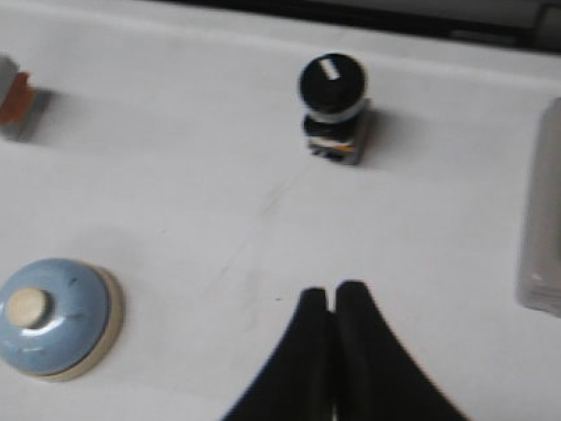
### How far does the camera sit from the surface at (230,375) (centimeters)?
approx. 33.6 cm

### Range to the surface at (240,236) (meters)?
approx. 0.359 m

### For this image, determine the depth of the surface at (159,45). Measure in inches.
approx. 16.1 in

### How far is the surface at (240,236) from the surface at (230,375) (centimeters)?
approx. 7.2 cm

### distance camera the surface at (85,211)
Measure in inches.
approx. 15.0 in

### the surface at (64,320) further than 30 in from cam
no

